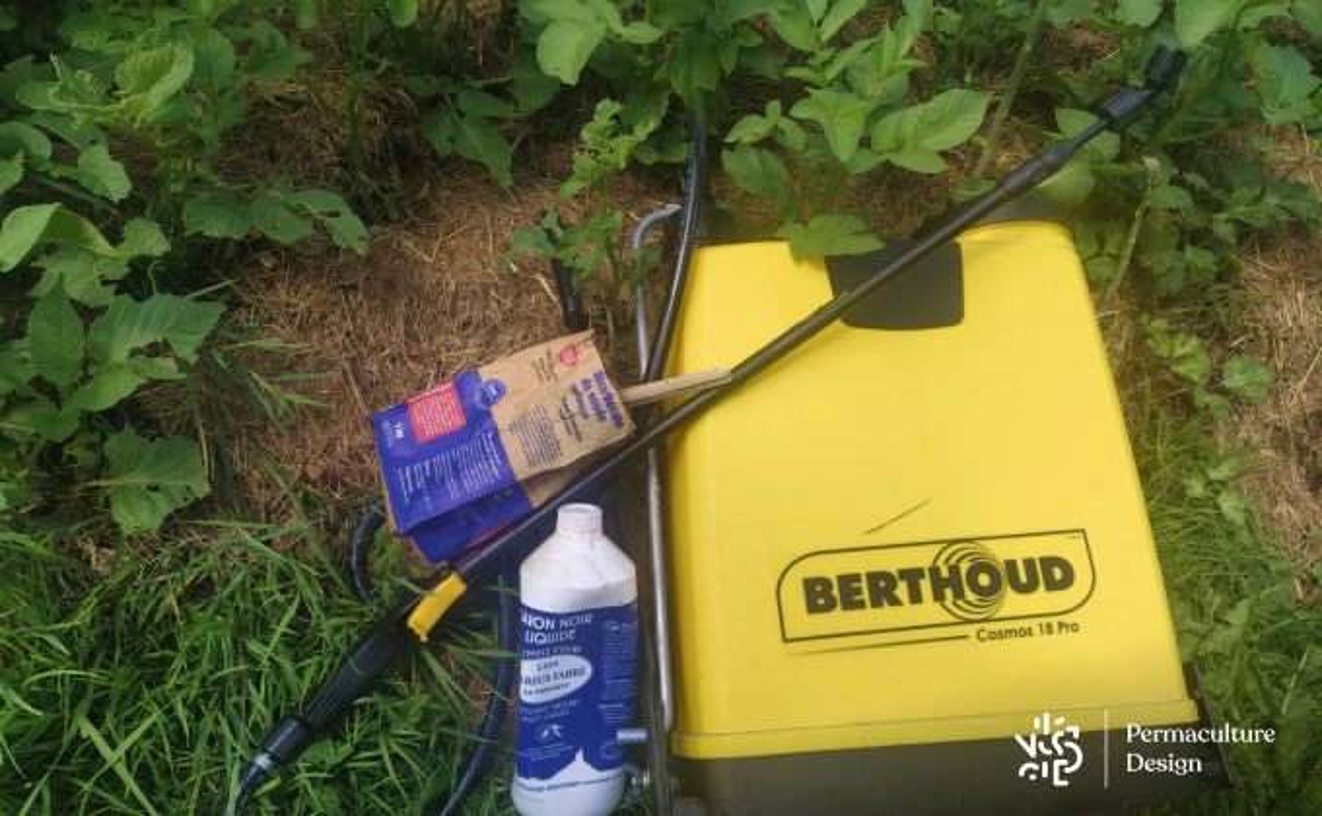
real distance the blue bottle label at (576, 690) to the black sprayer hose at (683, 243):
34.4 cm
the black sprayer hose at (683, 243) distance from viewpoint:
82.1 cm
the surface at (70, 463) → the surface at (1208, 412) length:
97.6 cm
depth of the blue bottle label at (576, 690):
81.3 cm
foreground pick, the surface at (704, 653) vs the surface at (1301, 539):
the surface at (704, 653)
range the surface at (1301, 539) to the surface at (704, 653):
59.9 cm
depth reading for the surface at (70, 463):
86.6 cm
